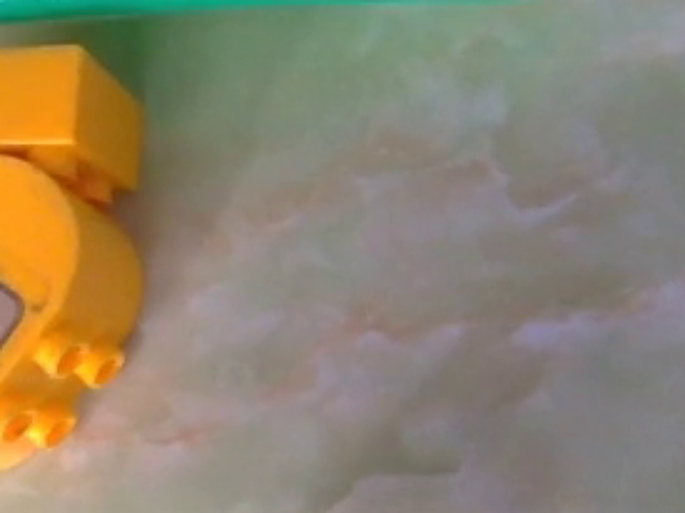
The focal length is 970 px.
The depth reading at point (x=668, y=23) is 19.6cm.
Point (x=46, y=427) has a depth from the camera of 18.7cm.
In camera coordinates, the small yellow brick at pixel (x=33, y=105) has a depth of 18.3cm.
